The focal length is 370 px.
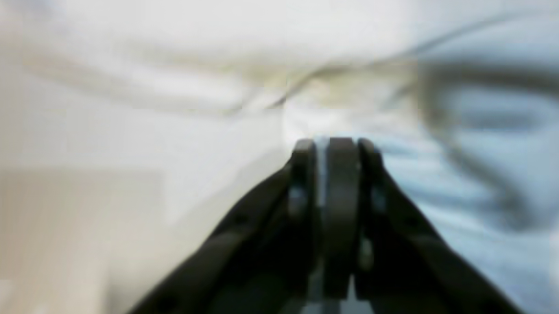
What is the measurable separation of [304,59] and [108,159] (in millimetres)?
74

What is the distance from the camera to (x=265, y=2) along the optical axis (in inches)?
5.47

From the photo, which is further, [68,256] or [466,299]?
[68,256]

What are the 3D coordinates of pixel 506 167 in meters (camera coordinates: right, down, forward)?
(0.085, 0.004, 0.128)

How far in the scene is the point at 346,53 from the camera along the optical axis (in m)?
0.136

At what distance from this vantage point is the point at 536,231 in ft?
0.412

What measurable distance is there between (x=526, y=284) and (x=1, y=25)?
20.3cm

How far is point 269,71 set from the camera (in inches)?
5.35

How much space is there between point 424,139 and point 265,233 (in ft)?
0.253

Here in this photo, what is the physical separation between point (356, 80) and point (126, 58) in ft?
0.259

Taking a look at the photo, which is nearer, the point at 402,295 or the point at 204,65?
the point at 402,295

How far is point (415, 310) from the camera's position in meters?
0.070

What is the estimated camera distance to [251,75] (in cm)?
13.6

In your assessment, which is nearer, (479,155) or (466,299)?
(466,299)

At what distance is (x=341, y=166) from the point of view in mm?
95

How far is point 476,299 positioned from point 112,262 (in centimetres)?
11.0

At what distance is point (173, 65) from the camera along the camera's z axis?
0.137 m

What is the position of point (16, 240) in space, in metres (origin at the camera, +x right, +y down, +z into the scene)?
(-0.082, 0.027, 0.130)

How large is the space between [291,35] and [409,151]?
5.9cm

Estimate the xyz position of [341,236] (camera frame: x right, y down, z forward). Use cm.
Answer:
(1.6, 2.0, 9.1)

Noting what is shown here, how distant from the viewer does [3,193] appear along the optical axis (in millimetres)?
132
